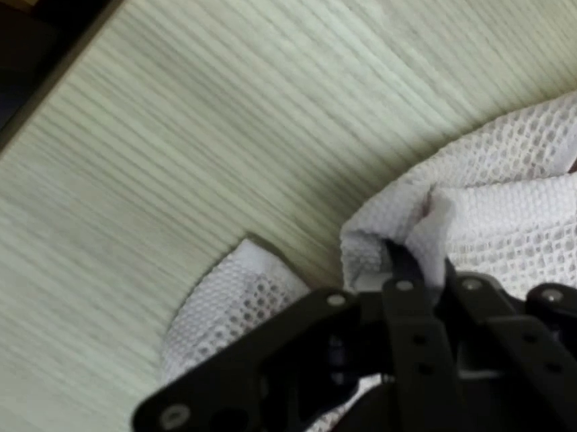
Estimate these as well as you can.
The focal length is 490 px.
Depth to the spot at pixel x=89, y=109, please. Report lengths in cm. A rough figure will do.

Estimated at 18 centimeters.

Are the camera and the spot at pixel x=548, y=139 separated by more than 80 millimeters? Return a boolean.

True

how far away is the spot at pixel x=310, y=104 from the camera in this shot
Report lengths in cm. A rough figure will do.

Estimated at 19 centimeters.

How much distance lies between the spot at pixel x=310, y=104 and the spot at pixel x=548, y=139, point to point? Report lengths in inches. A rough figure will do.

About 4 inches apart.

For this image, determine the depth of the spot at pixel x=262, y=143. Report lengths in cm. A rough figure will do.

It's roughly 19 centimeters from the lens.

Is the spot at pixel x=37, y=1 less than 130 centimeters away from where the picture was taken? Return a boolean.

True

